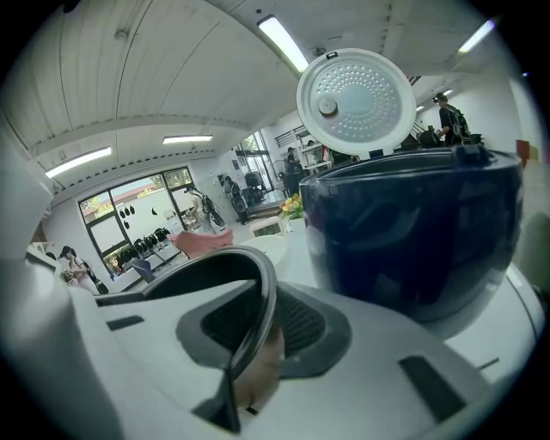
1. Please identify which of the pot at pixel (x=216, y=269) and the point at (x=165, y=187) is nearest the camera. If something is missing from the image, reply "absent".
The pot at pixel (x=216, y=269).
2. What depth would a depth sensor at the camera report for the point at (x=210, y=186)?
Roughly 399 centimeters.
3. The point at (x=195, y=172) vs the point at (x=345, y=127): how much deeper into the scene is the first?
Roughly 360 centimeters.
